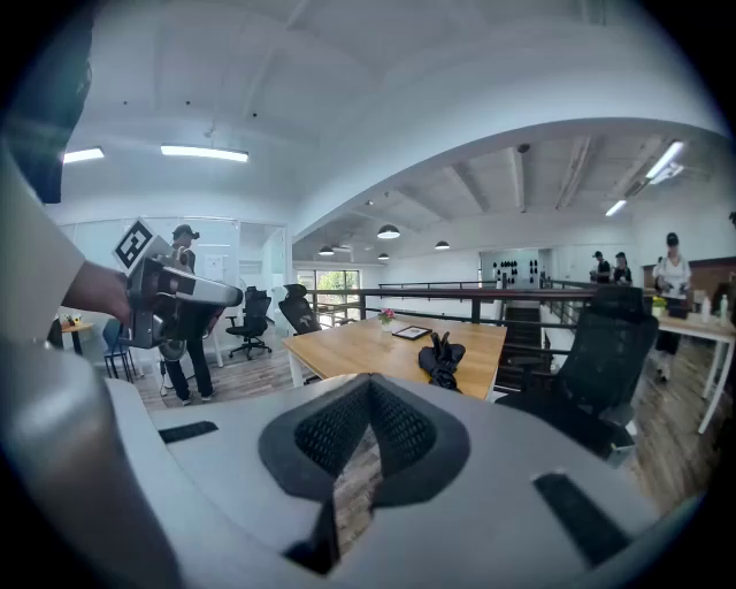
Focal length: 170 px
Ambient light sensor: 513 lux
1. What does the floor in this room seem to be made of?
It seems to be made of wood or wood-look planks.
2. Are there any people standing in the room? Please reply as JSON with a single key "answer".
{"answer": "yes"}
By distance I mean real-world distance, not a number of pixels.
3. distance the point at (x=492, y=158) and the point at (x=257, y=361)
5.71 meters.
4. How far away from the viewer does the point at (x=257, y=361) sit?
2.20 meters.
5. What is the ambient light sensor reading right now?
513 lux
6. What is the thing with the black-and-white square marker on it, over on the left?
It looks like a hand-held gripper device, with someone's hand holding it.
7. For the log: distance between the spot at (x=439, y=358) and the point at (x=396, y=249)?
6.87 meters.
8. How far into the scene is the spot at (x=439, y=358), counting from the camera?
0.50 meters.
